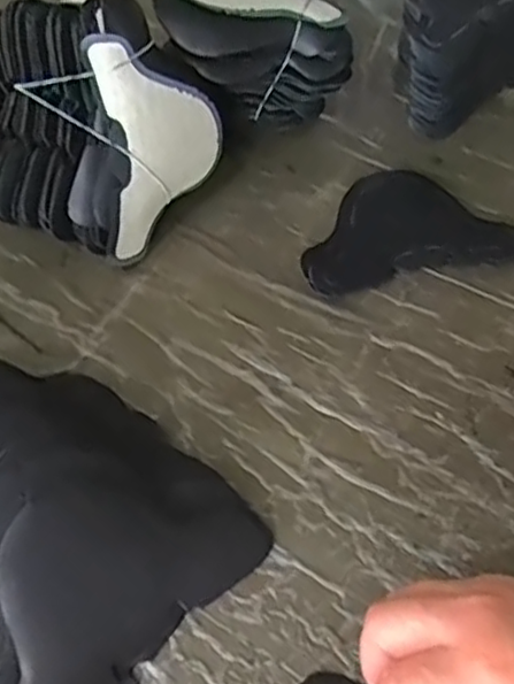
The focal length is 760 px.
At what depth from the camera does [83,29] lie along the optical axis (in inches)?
17.45

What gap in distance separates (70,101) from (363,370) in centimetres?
24.8

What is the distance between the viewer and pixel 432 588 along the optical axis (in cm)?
31.8

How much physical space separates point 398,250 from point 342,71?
0.438 feet

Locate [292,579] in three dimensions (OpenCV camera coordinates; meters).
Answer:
(0.017, 0.113, 0.368)

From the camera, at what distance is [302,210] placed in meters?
0.50

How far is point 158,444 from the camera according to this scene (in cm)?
39.5

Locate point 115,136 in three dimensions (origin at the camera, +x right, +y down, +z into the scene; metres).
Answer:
(-0.087, -0.127, 0.459)

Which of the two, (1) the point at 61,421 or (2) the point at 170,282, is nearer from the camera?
(1) the point at 61,421

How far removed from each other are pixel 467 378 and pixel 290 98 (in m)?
0.23

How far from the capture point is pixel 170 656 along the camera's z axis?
35.2 cm

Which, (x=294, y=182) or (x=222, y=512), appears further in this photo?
(x=294, y=182)

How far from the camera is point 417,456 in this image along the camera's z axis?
400 millimetres

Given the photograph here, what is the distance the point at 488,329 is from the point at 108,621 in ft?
0.85

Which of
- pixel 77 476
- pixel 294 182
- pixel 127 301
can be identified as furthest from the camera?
pixel 294 182

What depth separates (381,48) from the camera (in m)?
0.61

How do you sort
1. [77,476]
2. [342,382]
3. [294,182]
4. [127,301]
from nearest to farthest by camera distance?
[77,476]
[342,382]
[127,301]
[294,182]

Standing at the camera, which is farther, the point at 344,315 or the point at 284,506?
the point at 344,315

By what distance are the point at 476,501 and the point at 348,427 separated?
0.08m

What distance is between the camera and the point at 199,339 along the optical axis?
452mm

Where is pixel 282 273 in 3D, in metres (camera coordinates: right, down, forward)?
(0.016, -0.044, 0.477)

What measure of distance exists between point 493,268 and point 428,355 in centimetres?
7.8

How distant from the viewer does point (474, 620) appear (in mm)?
283
